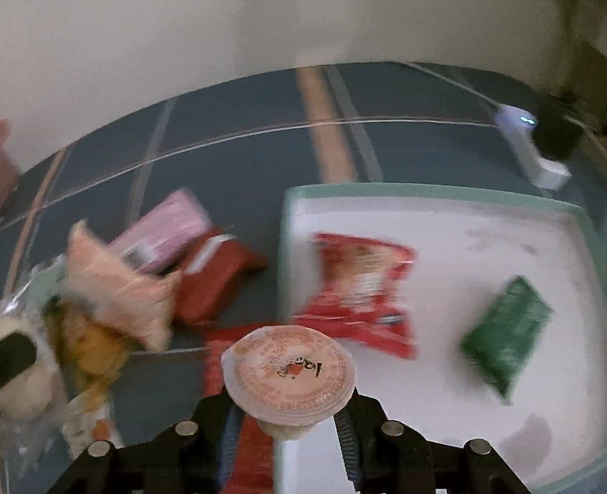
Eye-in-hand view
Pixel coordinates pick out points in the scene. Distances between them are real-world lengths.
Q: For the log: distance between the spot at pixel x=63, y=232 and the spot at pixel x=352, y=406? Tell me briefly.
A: They're about 14.7 inches apart.
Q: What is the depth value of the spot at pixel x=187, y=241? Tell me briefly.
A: The spot at pixel x=187, y=241 sits about 8.8 inches away.
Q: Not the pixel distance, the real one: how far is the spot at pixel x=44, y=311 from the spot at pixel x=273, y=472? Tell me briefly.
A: That's roughly 9.6 inches.
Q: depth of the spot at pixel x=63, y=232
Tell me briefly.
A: Its depth is about 11.0 inches.
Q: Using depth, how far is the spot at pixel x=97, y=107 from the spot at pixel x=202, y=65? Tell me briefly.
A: roughly 7.5 inches
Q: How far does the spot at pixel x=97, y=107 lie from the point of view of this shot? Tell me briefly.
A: Somewhere near 14.5 inches.
